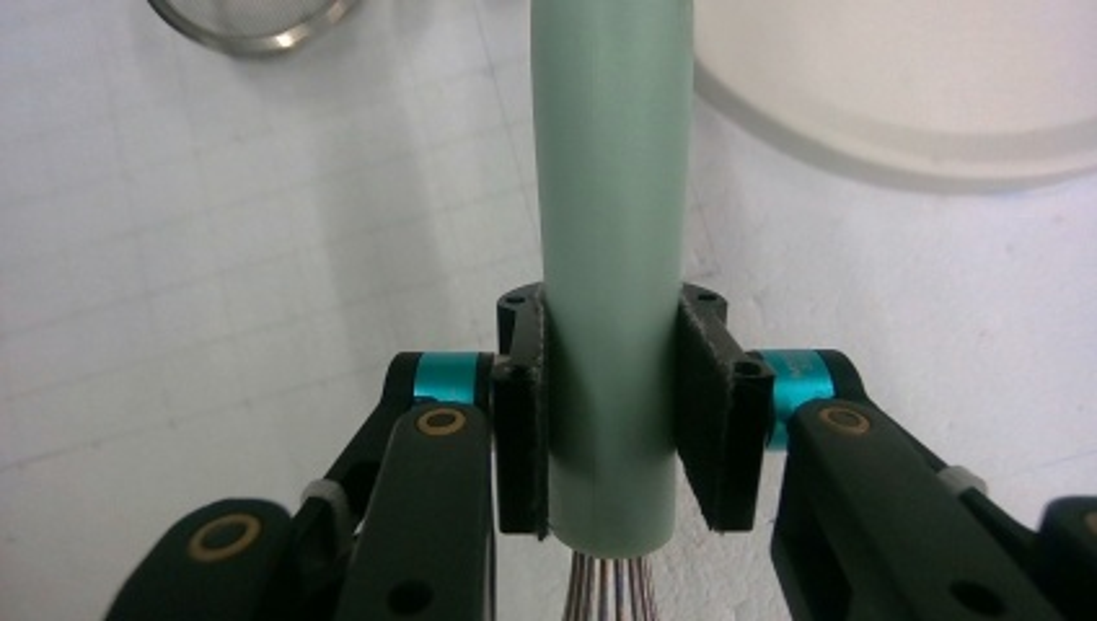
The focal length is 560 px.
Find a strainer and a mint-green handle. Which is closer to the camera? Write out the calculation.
Strainer: pixel (241, 27), depth ≈ 17.7 cm
Mint-green handle: pixel (611, 45), depth ≈ 7.8 cm
Depths: 7.8 < 17.7
Answer: mint-green handle
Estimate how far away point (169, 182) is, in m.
0.173
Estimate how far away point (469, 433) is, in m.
0.067
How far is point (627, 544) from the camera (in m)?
0.100
